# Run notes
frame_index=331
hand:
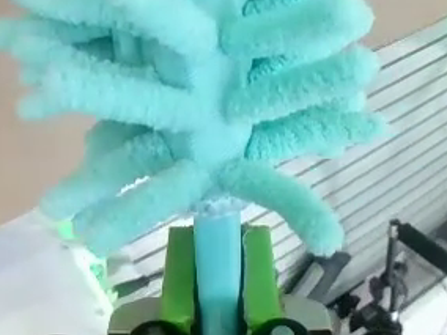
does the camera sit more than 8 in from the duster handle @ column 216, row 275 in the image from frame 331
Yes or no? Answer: no
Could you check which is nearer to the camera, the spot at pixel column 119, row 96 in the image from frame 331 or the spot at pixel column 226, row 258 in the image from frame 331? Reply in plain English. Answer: Looks like the spot at pixel column 119, row 96 in the image from frame 331.
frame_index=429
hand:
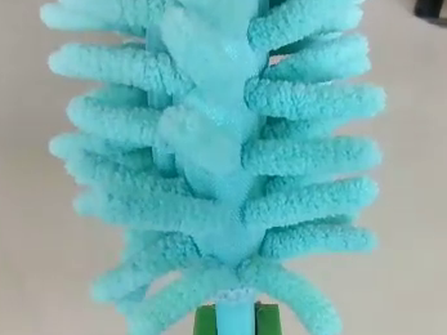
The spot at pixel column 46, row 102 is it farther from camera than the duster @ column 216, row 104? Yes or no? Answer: yes
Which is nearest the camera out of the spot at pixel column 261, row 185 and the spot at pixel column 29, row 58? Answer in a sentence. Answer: Pretty sure it's the spot at pixel column 261, row 185.
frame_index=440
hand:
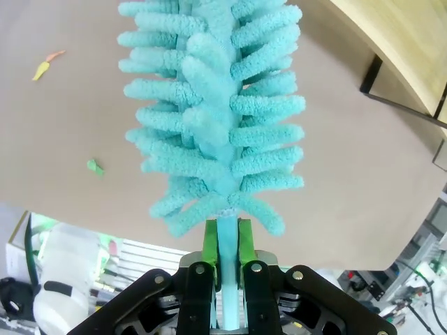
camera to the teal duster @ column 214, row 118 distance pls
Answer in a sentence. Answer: That's 3.5 in.
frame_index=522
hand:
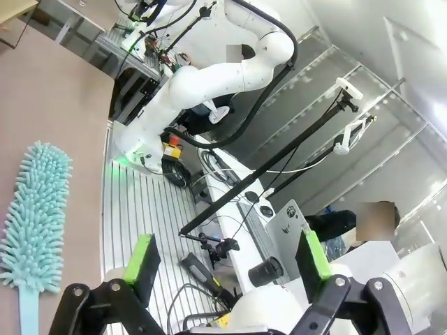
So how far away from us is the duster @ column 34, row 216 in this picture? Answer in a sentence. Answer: The depth is 13.6 in.
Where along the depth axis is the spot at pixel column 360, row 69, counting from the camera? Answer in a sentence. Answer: I'd estimate 127.4 in.
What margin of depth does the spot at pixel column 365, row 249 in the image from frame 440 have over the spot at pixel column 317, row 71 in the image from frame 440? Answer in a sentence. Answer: That's about 11.5 in.
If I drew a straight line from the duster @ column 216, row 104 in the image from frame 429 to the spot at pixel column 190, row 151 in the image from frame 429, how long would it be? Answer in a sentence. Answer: They're about 0.4 in apart.
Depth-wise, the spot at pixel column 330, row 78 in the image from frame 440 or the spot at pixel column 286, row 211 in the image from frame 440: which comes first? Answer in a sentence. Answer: It's the spot at pixel column 330, row 78 in the image from frame 440.
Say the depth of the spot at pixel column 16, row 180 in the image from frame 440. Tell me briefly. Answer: 11.7 in.
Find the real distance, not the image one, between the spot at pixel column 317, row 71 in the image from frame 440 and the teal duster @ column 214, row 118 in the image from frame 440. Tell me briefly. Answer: Roughly 13.4 in.
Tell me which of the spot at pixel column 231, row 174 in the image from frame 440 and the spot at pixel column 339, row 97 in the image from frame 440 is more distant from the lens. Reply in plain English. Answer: The spot at pixel column 339, row 97 in the image from frame 440, I'd say.
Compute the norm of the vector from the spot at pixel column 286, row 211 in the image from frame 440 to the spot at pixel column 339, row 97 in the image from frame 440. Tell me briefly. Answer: About 9.2 in.
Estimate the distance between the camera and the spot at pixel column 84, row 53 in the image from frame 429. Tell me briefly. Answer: Close to 3.7 in.
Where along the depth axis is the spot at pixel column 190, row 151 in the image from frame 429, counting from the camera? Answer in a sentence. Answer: Its depth is about 3.5 in.
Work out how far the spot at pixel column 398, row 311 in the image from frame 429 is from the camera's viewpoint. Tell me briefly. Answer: Close to 17.4 in.
